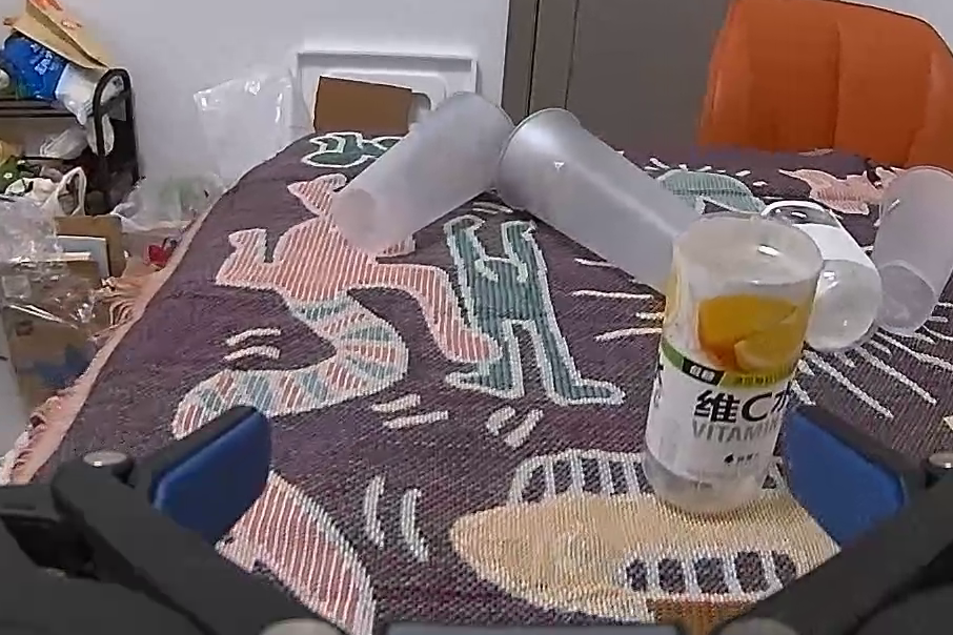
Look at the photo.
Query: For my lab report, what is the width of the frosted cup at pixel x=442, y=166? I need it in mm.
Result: 64 mm
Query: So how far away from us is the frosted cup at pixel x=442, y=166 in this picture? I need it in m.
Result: 0.563 m
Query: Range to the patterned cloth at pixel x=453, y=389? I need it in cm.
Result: 39.7 cm
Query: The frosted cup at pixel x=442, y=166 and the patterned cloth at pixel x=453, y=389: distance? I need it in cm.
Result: 21.1 cm
